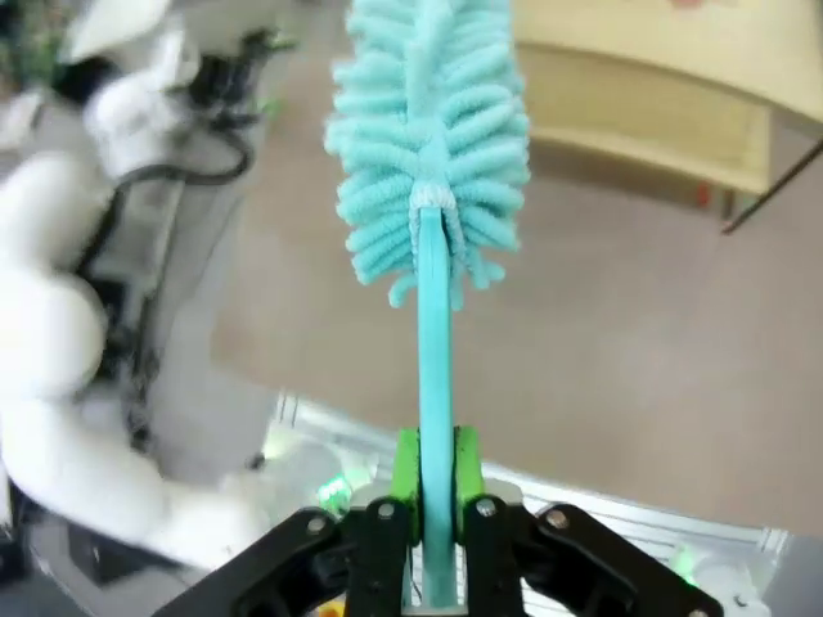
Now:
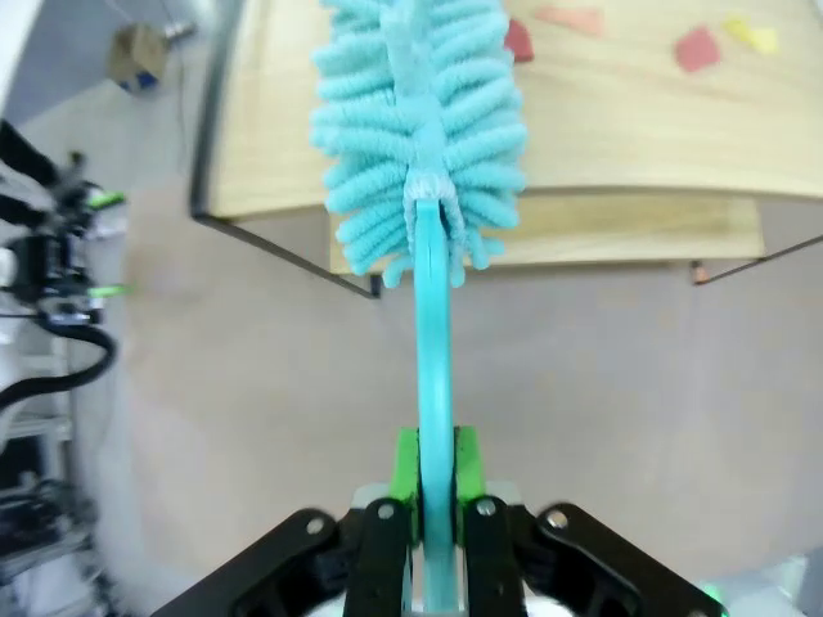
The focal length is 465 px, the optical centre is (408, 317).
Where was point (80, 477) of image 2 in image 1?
[153, 333]
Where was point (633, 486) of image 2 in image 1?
[634, 388]
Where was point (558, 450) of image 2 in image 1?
[577, 334]
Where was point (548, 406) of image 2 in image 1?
[577, 294]
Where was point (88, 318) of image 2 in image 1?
[237, 132]
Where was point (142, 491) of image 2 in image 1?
[224, 302]
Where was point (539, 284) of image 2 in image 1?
[592, 196]
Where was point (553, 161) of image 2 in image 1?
[566, 40]
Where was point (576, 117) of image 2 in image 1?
[587, 21]
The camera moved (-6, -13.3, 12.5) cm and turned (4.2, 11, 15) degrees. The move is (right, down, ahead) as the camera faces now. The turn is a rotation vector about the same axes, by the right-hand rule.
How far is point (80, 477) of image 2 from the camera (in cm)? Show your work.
Same point in image 1: (153, 333)
Lens distortion: too large to triangulate
Depth by eye ~ 162.5 cm
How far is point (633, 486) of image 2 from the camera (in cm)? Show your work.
Same point in image 1: (634, 388)
Lens distortion: too large to triangulate
Depth by eye ~ 49.3 cm
